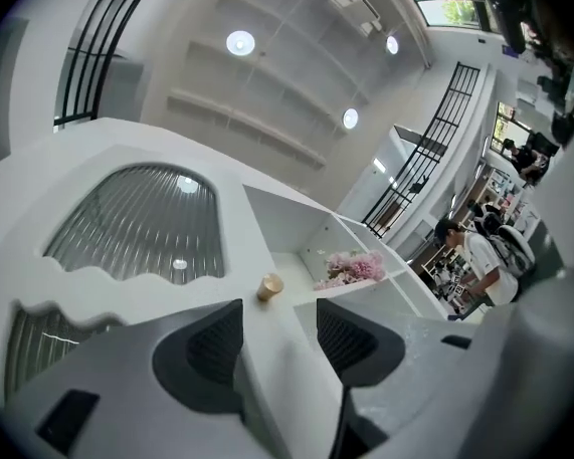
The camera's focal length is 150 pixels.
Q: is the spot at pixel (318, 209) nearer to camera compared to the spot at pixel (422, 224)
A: Yes
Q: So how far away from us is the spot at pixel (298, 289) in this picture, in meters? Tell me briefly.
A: 0.53m or so.
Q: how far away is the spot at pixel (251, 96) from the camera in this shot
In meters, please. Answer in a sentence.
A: It's 3.10m away.
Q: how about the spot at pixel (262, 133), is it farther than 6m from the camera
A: No
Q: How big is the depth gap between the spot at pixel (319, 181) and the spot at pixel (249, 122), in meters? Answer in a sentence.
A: Depth difference is 2.26m.
